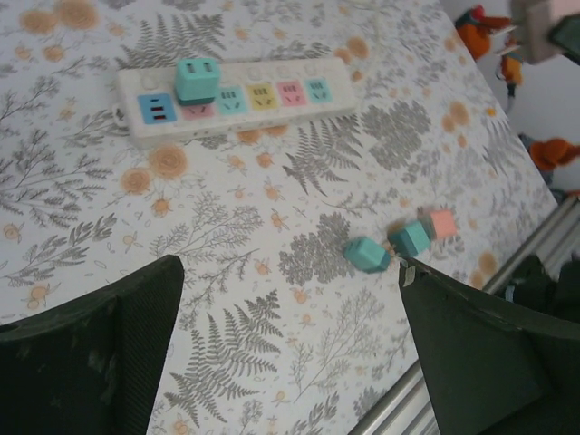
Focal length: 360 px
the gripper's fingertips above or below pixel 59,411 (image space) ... above
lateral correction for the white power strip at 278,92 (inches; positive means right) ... -0.6
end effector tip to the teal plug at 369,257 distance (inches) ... 11.9
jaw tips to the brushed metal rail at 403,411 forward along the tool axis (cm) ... 2.1
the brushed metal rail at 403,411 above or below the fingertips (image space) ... below
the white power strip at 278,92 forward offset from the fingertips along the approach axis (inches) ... 12.8
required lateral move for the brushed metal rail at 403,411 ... right
